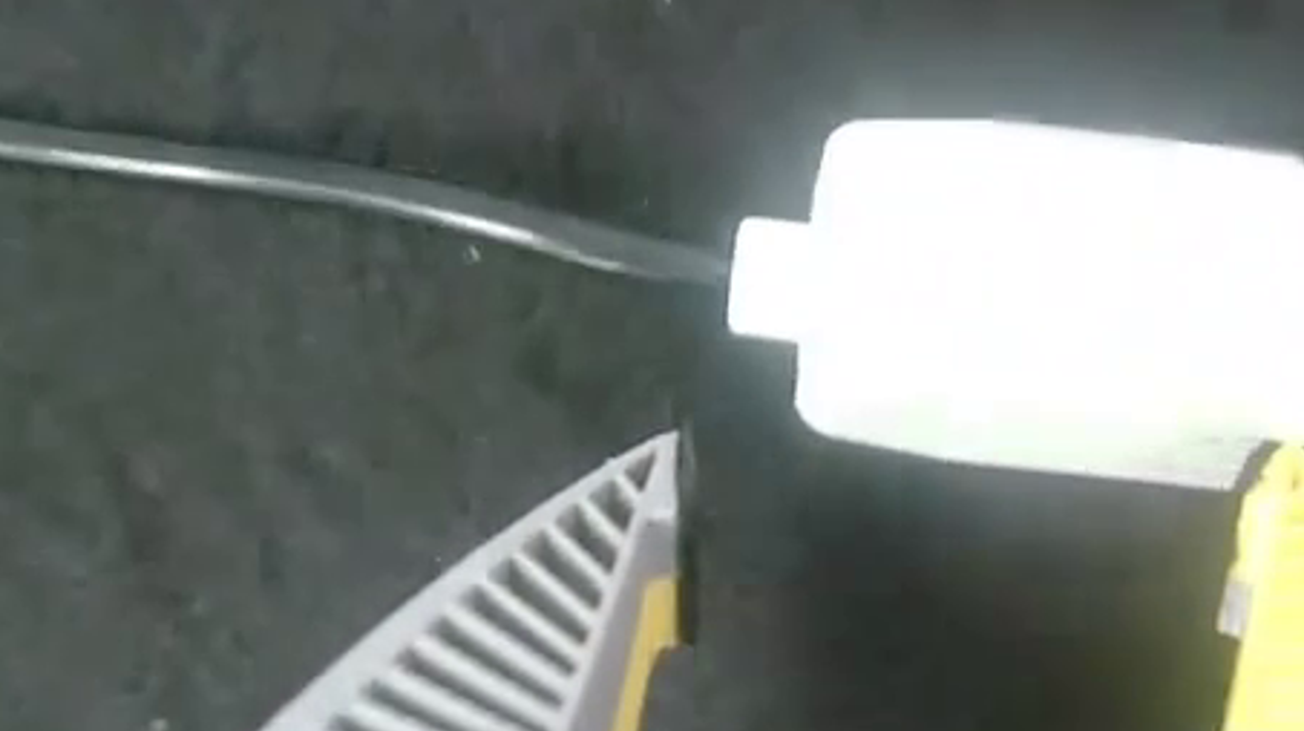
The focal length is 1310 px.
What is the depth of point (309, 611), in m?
0.152
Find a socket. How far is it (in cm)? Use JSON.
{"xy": [1057, 292], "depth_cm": 12.9}
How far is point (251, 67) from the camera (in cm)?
15.5
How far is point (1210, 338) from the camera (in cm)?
12.8
